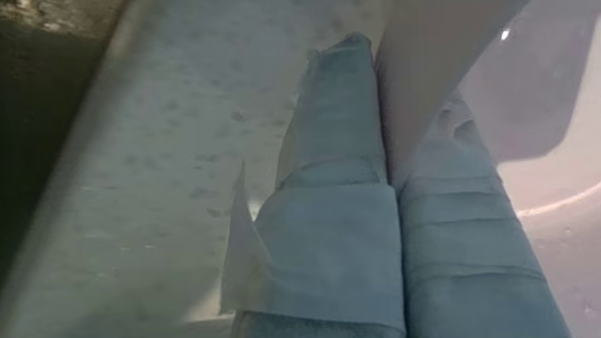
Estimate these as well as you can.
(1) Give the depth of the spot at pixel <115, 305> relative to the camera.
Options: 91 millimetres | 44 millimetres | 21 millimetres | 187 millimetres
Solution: 187 millimetres
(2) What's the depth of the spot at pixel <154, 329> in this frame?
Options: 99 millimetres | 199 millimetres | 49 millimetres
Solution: 199 millimetres
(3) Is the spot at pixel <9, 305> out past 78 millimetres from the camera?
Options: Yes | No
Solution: Yes
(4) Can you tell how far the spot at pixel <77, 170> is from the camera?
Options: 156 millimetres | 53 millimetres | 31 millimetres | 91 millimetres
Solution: 156 millimetres
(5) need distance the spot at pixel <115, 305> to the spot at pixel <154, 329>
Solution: 17 millimetres
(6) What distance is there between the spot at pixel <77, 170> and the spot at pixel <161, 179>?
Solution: 21 millimetres
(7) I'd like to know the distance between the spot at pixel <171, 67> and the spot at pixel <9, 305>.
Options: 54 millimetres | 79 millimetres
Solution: 79 millimetres
